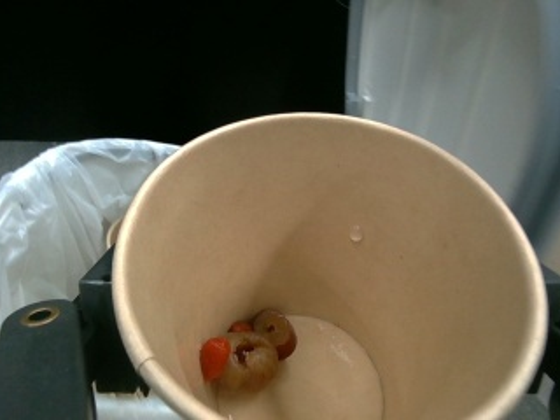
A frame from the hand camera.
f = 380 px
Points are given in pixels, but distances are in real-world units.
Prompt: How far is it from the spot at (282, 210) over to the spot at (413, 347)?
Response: approximately 2.2 inches

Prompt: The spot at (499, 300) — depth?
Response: approximately 3.0 inches

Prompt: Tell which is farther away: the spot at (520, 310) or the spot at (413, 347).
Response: the spot at (413, 347)

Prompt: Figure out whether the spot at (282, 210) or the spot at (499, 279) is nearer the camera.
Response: the spot at (499, 279)

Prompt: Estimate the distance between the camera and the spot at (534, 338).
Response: approximately 2.5 inches

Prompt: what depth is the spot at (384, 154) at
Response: approximately 3.8 inches

